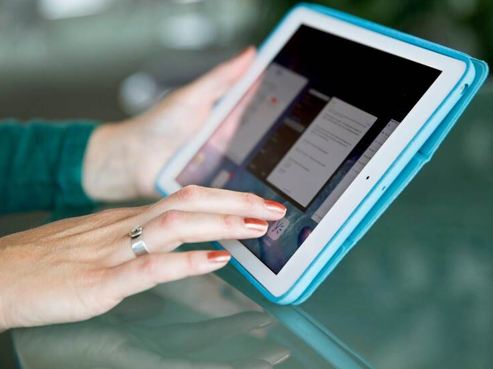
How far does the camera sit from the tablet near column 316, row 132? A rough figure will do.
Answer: Maybe 0.62 metres.
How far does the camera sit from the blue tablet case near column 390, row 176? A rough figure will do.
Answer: Maybe 0.54 metres.
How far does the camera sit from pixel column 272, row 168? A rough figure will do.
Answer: Maybe 0.64 metres.
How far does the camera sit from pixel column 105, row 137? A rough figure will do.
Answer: Maybe 0.83 metres.
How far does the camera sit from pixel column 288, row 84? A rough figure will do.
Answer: Maybe 0.69 metres.
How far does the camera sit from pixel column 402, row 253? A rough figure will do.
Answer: Maybe 0.60 metres.
